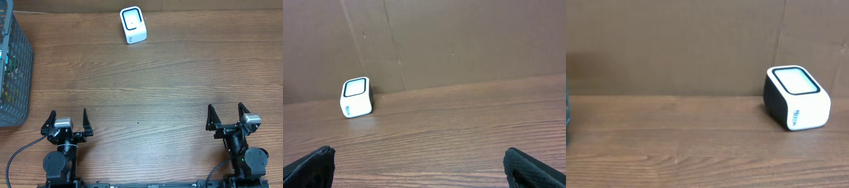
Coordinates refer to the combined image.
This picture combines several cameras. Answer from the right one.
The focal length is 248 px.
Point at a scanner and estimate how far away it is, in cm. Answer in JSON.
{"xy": [797, 98], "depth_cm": 44.5}
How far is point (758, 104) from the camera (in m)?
0.569
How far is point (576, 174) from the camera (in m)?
0.371
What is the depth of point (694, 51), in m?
0.577
